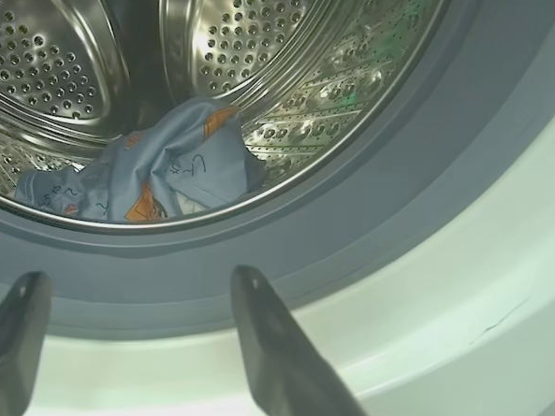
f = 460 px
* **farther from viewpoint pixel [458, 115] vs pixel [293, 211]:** pixel [293, 211]
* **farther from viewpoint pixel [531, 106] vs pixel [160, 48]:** pixel [160, 48]
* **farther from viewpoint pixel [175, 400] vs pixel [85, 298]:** pixel [175, 400]
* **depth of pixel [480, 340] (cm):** 26.7
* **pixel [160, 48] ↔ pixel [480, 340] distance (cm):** 39.1
